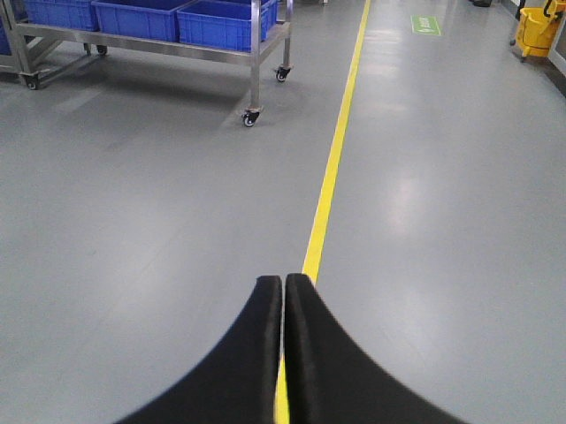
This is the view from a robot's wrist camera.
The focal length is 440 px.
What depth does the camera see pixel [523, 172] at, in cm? I'd say 219 cm.
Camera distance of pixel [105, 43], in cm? Estimated at 242 cm.
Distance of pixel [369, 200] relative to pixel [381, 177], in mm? 224 mm or so.
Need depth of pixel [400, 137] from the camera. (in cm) That's 243 cm.
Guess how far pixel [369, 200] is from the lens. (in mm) Its depth is about 1911 mm.
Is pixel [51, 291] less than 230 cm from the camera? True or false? True
